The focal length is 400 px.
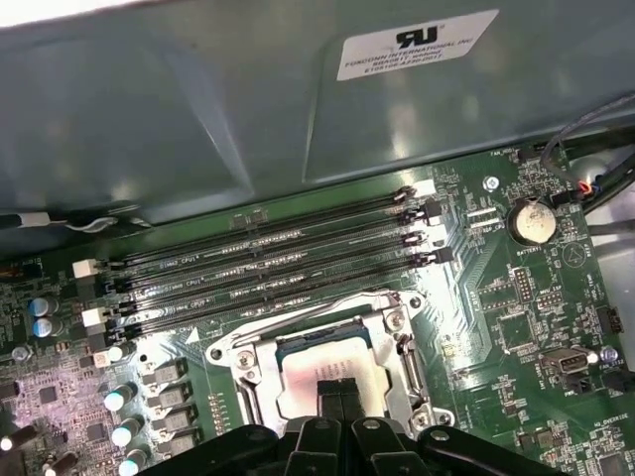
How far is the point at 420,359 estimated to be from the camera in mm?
183

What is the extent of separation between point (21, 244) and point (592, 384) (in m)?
0.264

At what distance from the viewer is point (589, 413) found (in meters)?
0.187

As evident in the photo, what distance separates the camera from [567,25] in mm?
86

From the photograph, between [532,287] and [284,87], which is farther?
[532,287]

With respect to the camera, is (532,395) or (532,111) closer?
(532,111)

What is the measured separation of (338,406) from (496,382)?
93 millimetres

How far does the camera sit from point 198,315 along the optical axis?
6.99 inches

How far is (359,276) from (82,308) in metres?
0.118

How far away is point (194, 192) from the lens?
0.159 m

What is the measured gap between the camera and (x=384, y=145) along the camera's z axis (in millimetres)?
148

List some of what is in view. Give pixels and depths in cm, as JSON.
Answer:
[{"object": "socket", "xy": [247, 358], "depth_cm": 17.2}, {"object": "chip", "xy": [322, 366], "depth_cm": 17.2}]

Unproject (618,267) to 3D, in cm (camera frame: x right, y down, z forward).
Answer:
(16.3, 1.4, 21.0)

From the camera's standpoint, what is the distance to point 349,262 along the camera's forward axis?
183 millimetres

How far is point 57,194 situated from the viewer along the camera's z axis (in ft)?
0.397

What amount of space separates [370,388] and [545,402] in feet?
0.286

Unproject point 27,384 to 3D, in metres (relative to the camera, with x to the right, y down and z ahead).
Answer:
(-0.126, 0.062, 0.170)

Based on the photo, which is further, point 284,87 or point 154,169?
point 154,169
